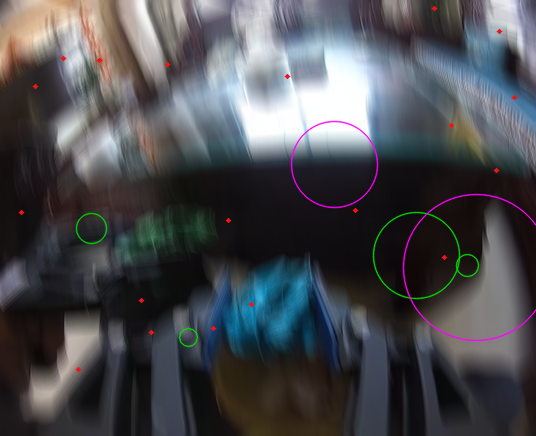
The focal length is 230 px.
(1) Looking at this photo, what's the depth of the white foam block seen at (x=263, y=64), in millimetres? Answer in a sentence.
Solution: I'd say 378 millimeters.
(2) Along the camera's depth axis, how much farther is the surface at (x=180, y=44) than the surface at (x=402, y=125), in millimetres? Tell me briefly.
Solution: Looks like 1763 millimeters.
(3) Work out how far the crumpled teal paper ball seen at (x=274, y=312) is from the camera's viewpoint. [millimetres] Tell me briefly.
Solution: 103 millimeters, roughly.
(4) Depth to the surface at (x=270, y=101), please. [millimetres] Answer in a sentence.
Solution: Its depth is about 317 millimeters.
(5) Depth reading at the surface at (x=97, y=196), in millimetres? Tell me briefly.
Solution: 424 millimeters, roughly.
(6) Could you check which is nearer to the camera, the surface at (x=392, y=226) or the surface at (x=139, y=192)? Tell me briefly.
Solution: Going with the surface at (x=392, y=226).
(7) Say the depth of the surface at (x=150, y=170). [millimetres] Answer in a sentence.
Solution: It's roughly 279 millimeters from the lens.
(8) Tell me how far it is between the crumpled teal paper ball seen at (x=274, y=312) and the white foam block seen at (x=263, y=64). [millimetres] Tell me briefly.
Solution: roughly 450 millimeters
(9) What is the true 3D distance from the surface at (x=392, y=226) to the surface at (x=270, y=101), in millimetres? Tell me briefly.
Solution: roughly 257 millimeters
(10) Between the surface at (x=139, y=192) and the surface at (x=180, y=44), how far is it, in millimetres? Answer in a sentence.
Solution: The distance is about 2722 millimeters.
